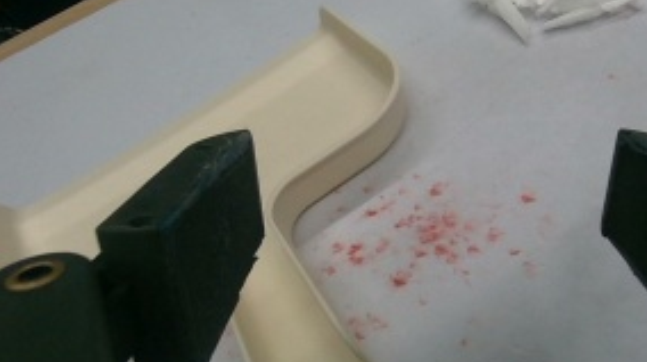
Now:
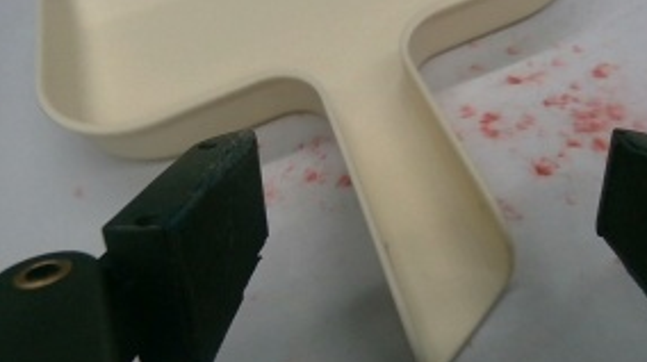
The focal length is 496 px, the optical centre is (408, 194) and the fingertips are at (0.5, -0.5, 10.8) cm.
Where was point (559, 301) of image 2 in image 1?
out of view
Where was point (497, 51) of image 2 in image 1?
[356, 192]
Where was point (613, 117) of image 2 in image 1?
[449, 224]
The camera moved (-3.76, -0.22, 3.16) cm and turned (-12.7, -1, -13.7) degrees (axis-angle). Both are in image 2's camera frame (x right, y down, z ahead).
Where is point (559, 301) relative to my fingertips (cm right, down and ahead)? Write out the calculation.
Same point in image 1: out of view, so can't triangulate
Depth ≈ 11.3 cm
Right of the camera = (x - centre x) × depth / focal length = (559 - 408) × 11.3 / 496 = 3.4 cm
Down from the camera = (y - centre y) × depth / focal length = (301 - 194) × 11.3 / 496 = 2.4 cm
Offset = (right, down, depth) - fingertips = (3.4, 2.4, 11.3) - (0.5, -0.5, 10.8) = (2.9, 2.9, 0.5) cm
Between the fingers? no
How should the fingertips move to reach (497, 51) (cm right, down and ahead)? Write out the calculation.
Same point in image 1: (356, 192)
Lens distortion: small
Corrected for the turn = (356, 192) rotated by (12.7, 1, 13.7) degrees = (379, 70)
Parallax in x = 379 - 497 = -118 px
Pixels from centre = 379 - 408 = -29 px
Depth = (focal length × move right - pixels from centre × move ahead) / parallax = (496 × (-3.76) - (-29) × 3.16) / (-118) = (-1864.96 - (-91.64)) / (-118) = -1773.32 / (-118) = 15.0 cm
Right of the camera = (x - centre x) × depth / focal length = (497 - 408) × 15.0 / 496 = 2.7 cm
Down from the camera = (y - centre y) × depth / focal length = (51 - 194) × 15.0 / 496 = -4.3 cm
Offset = (right, down, depth) - fingertips = (2.7, -4.3, 15.0) - (0.5, -0.5, 10.8) = (2.2, -3.8, 4.2) cm
Between the fingers? no
